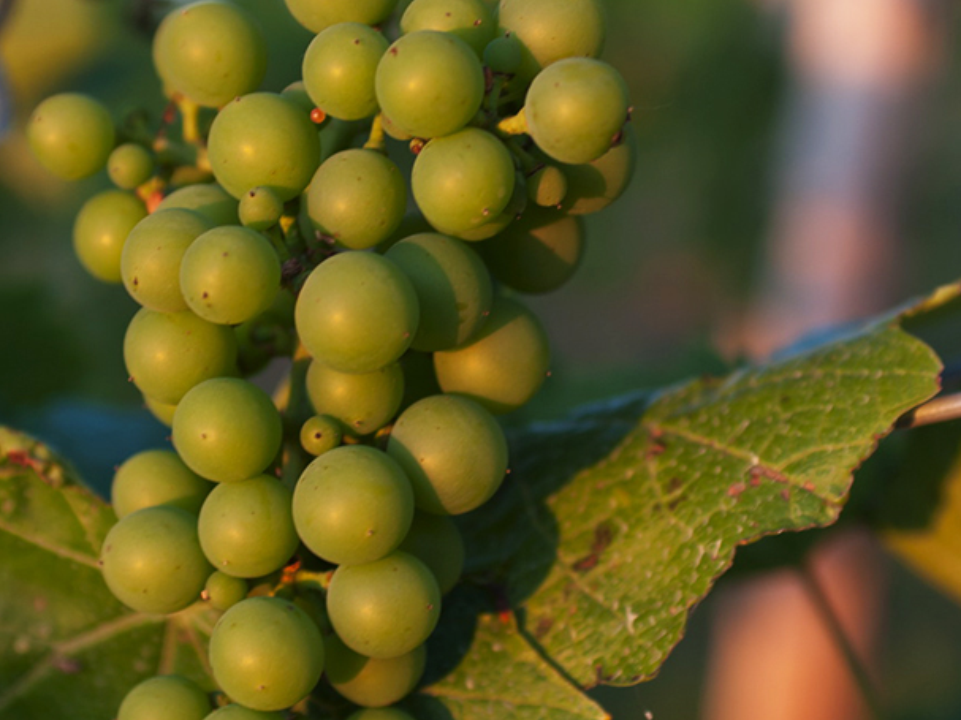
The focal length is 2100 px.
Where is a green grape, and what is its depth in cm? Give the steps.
Location: (450, 453)
Endpoints: (414, 402), (483, 502)
Size in pixels = √((483 − 414)² + (502 − 402)²) = 121 px
Actual size ≈ 1.3 cm
Depth = focal length × actual size / size in pixels = 2100 × 1.3 / 121 = 22.6 cm
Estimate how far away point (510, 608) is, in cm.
24.4
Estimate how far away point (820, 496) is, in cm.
23.0
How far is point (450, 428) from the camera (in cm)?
22.4
